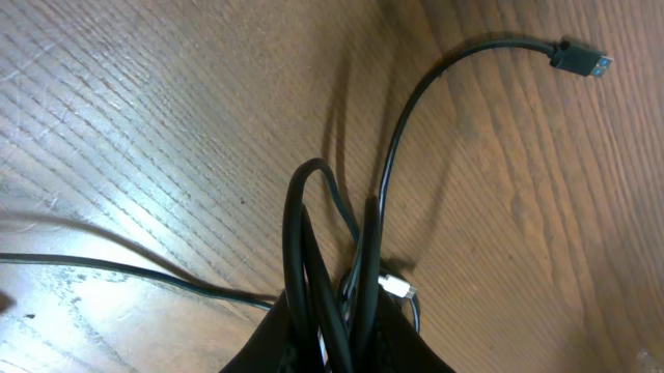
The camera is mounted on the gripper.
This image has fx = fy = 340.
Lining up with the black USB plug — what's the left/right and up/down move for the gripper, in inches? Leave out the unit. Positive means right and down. (5.9, -2.0)
